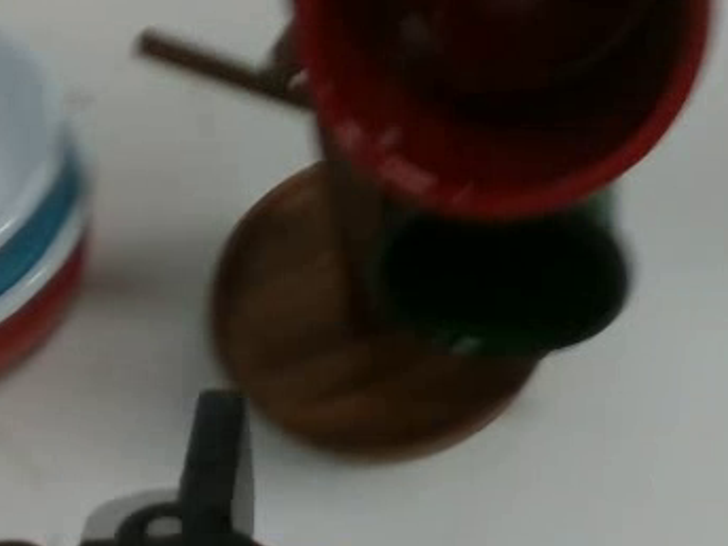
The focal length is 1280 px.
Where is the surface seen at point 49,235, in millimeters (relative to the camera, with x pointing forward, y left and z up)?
(490, 121, 14)

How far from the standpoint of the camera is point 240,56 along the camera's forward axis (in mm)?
632

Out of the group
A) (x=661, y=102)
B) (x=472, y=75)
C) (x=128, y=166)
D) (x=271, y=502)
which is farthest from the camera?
(x=128, y=166)

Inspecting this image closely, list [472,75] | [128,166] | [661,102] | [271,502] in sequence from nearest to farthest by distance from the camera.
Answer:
[661,102] < [472,75] < [271,502] < [128,166]

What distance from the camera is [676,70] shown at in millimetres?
311

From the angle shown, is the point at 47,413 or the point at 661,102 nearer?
the point at 661,102

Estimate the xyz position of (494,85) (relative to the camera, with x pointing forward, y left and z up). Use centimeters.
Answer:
(39.3, -4.0, 5.8)

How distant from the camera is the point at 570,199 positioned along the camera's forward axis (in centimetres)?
31.6

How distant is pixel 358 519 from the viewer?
1.602 ft

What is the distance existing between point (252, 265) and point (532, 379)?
0.403 ft

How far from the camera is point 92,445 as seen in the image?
512 mm

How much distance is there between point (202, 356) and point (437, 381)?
101 mm

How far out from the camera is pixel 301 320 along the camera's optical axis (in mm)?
512

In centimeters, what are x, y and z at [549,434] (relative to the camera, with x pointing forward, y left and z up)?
(50.3, -7.2, -6.3)

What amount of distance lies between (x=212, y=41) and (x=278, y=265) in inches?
6.44

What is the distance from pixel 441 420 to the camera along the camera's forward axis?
0.492 metres

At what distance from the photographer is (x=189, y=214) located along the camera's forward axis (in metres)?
0.574

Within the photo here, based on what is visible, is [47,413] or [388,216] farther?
[47,413]

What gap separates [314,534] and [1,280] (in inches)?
5.97

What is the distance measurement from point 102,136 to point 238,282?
0.132 meters

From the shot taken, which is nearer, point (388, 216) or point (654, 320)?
point (388, 216)

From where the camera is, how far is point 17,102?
0.533 m

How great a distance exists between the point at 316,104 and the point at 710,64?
13.77 inches
